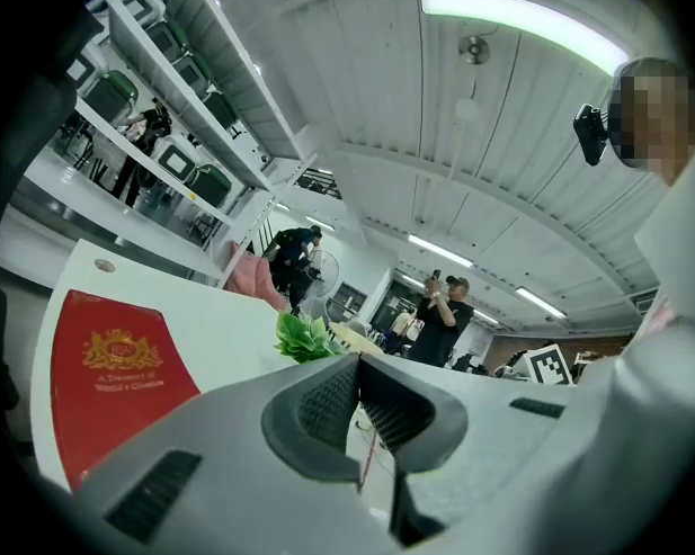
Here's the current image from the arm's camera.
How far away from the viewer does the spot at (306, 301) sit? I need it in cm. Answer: 207.7 centimetres
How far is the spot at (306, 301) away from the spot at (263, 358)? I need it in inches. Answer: 67.0 inches
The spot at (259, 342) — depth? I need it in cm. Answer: 46.5 centimetres
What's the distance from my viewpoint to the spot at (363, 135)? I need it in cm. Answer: 185.3 centimetres
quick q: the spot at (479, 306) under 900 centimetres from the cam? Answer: yes
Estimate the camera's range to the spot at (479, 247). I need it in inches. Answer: 98.2 inches
